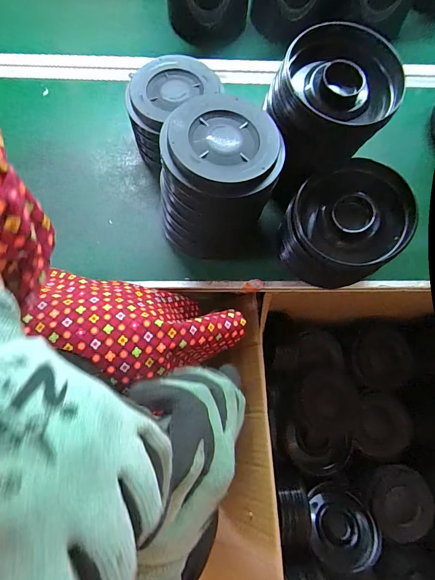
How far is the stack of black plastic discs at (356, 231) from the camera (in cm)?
40.1
